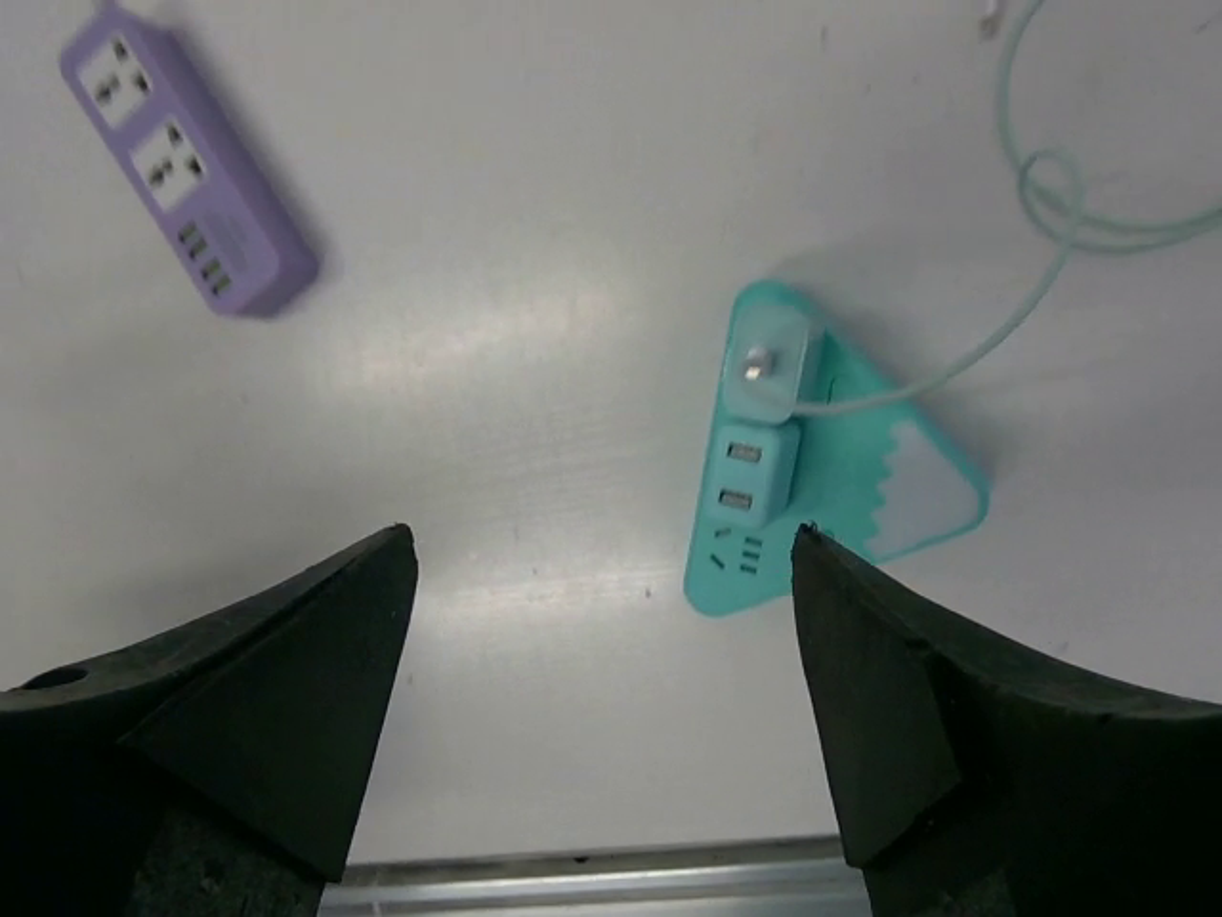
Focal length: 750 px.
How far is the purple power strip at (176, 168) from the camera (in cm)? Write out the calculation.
True size ~ 5.5 cm
Opposite edges: (140, 192), (233, 132)
Size in the image = sqrt((233 - 140)**2 + (192 - 132)**2) = 111 px
Depth = focal length * true size / size in the image = 750 * 5.5 / 111 = 37.2 cm
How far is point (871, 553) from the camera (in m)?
0.315
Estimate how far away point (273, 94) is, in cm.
38.4
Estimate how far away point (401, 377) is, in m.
0.391
